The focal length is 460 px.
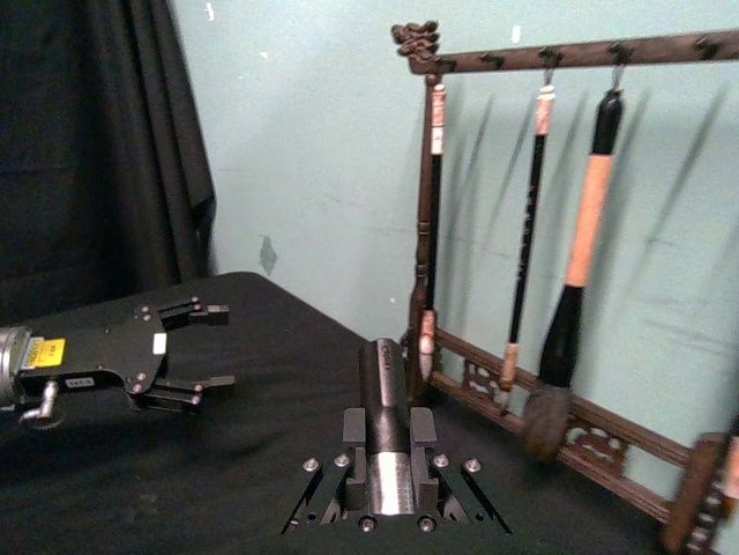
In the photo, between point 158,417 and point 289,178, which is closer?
point 158,417

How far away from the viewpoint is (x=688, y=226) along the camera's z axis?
295 millimetres

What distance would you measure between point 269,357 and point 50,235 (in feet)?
1.79

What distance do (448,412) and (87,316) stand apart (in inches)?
22.15

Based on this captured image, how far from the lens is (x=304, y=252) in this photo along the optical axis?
708 mm

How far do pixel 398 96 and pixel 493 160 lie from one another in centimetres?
13.9

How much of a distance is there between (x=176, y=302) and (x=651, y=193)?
0.38 m

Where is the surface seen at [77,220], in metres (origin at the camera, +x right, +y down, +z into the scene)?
(-0.543, -0.108, 0.848)

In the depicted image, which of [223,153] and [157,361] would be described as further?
[223,153]

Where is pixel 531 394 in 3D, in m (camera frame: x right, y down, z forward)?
(0.117, 0.083, 0.322)

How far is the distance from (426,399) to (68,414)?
0.38m

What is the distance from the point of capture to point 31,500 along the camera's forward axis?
37.5cm

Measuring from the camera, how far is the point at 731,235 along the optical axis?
0.916 ft

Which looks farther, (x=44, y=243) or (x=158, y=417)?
(x=44, y=243)

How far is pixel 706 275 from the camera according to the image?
294 millimetres

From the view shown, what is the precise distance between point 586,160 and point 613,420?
0.616 ft

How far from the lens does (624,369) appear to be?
351mm

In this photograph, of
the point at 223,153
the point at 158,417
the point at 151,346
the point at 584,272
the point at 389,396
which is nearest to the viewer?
the point at 389,396

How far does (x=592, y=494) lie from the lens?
378 millimetres

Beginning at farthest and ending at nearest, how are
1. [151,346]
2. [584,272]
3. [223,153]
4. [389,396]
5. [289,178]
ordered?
[223,153] > [289,178] > [151,346] > [584,272] > [389,396]

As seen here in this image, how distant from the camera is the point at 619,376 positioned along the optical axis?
1.164 feet

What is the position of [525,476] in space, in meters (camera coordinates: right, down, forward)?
(0.140, 0.175, 0.397)

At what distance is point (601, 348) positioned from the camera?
36.1cm
